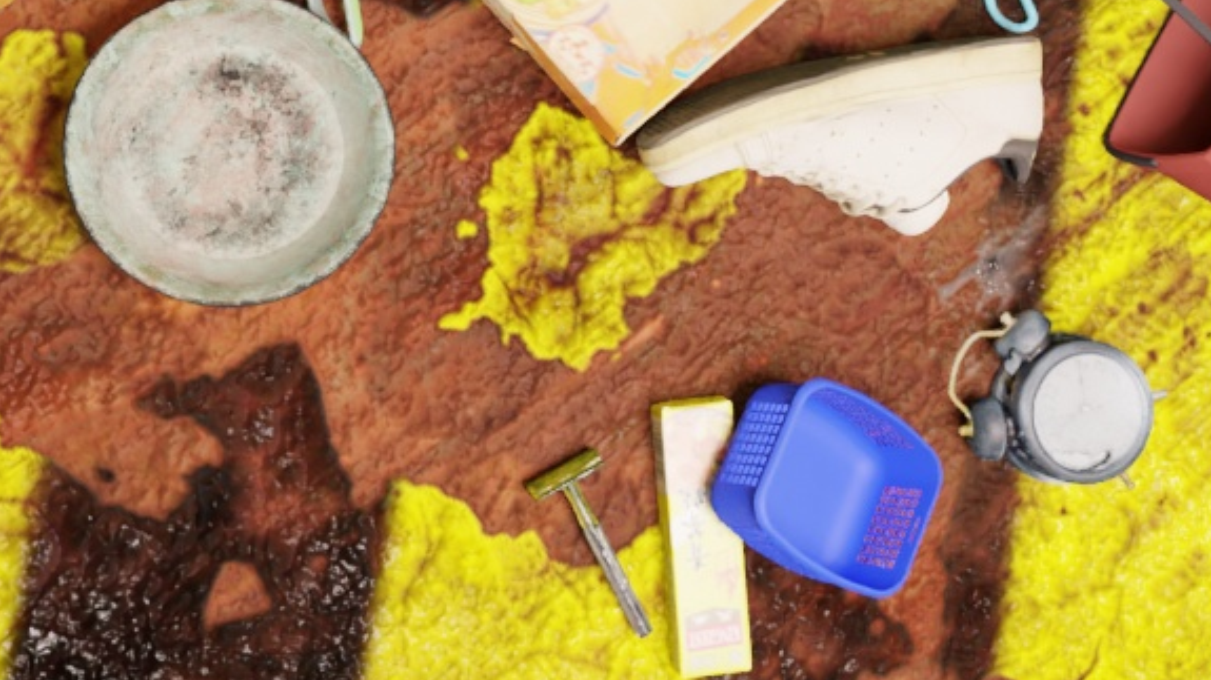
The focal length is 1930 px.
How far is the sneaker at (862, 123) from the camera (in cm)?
106.2
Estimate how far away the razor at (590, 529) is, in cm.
103.7
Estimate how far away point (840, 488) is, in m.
1.012
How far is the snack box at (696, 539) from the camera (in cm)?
105.0
